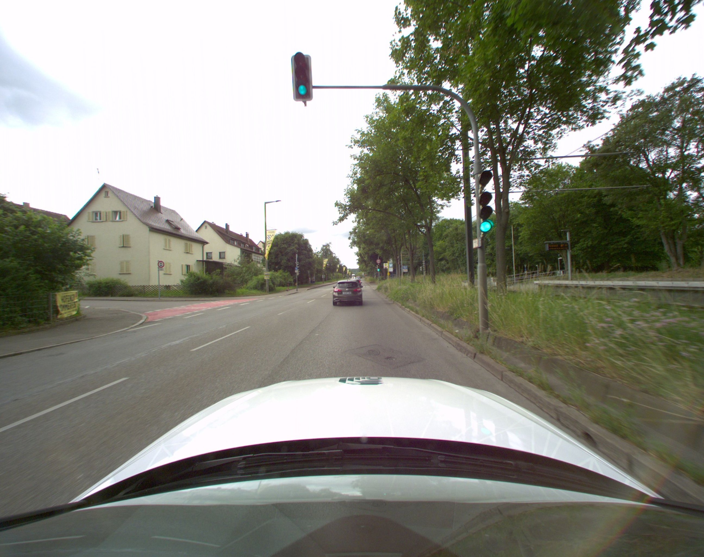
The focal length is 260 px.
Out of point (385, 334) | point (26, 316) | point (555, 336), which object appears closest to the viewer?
point (555, 336)

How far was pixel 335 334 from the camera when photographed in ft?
23.9

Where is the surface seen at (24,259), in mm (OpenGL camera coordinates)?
(-11738, 615, -9304)

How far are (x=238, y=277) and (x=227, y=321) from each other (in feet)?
90.8

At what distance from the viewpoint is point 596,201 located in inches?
875

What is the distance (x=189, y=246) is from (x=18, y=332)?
3004cm

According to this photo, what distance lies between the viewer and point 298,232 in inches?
1935

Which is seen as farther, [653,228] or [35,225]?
[653,228]

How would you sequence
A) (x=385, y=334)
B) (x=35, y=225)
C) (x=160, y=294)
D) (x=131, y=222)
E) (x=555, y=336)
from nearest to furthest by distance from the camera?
(x=555, y=336) → (x=385, y=334) → (x=35, y=225) → (x=160, y=294) → (x=131, y=222)

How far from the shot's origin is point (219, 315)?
524 inches

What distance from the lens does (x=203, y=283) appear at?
24708 millimetres

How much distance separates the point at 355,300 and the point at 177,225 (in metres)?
33.2

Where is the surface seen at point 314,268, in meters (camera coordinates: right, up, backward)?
(-9.37, 1.99, -58.82)

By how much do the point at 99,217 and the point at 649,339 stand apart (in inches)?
1626

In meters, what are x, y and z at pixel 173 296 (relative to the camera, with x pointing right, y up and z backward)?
(-16.70, -1.72, -23.94)

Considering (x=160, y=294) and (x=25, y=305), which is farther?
(x=160, y=294)

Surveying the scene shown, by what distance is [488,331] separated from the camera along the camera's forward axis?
5.05 meters

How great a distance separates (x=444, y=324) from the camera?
23.7ft

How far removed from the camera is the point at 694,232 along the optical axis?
19.5 meters

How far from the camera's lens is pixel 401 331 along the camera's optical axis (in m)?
7.62

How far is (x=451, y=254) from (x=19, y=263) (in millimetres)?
53232

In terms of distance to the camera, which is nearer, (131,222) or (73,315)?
(73,315)

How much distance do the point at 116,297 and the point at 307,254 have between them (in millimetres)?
28962
